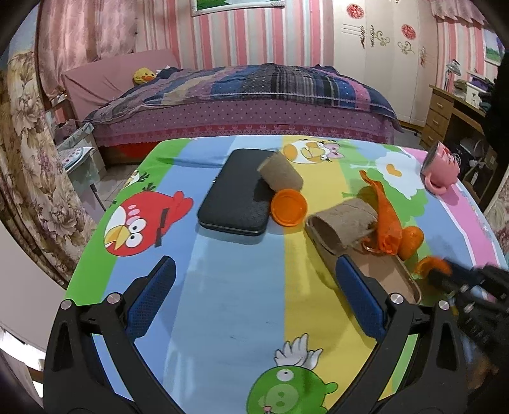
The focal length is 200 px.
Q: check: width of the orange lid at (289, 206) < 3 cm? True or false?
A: False.
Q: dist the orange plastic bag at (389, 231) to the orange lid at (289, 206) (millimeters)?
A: 111
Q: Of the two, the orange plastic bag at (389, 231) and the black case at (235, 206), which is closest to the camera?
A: orange plastic bag
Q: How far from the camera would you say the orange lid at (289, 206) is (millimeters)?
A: 212
